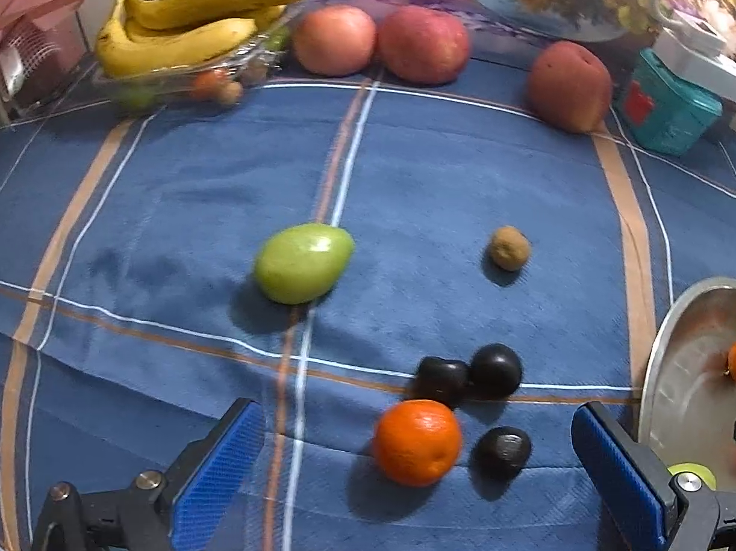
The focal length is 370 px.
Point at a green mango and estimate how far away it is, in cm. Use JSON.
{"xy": [300, 264], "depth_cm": 17.1}
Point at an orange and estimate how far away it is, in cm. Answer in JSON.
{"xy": [417, 443], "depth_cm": 14.1}
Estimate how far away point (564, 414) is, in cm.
18.3
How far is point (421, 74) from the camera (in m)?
0.266
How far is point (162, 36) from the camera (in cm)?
21.0
